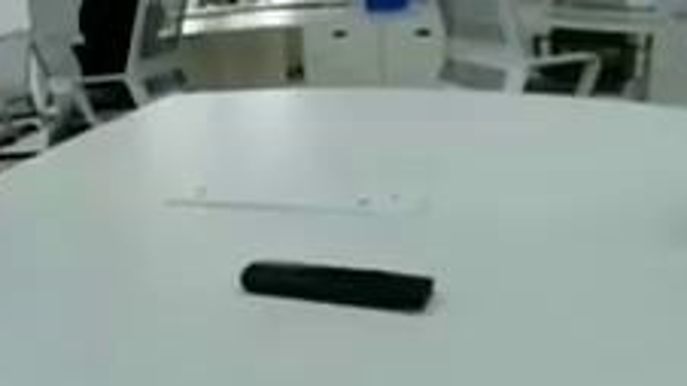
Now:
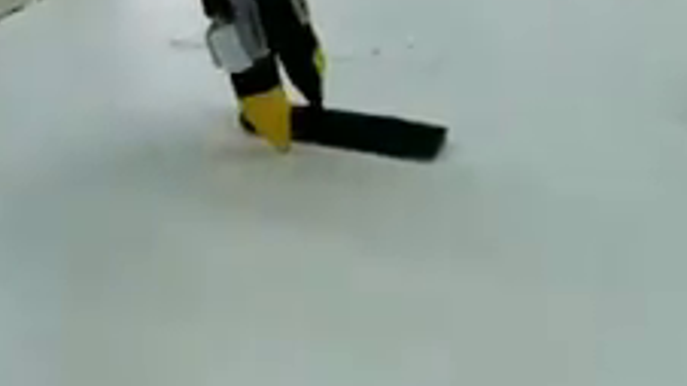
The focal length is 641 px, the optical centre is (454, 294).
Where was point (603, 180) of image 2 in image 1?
[585, 310]
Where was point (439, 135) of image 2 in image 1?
[428, 282]
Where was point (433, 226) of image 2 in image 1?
[428, 370]
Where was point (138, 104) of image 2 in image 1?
[143, 262]
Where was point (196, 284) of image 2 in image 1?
out of view
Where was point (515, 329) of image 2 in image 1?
out of view
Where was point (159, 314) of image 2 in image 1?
out of view
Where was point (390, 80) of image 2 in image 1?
[379, 229]
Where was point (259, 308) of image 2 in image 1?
out of view
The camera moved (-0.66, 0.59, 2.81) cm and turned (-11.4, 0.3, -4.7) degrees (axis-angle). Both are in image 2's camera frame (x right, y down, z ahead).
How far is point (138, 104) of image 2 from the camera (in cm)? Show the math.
Match in image 1: (143, 262)
Lens distortion: too large to triangulate
Estimated depth ≈ 47.5 cm
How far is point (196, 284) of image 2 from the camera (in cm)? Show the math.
Match in image 1: out of view, so can't triangulate
Estimated depth ≈ 31.0 cm
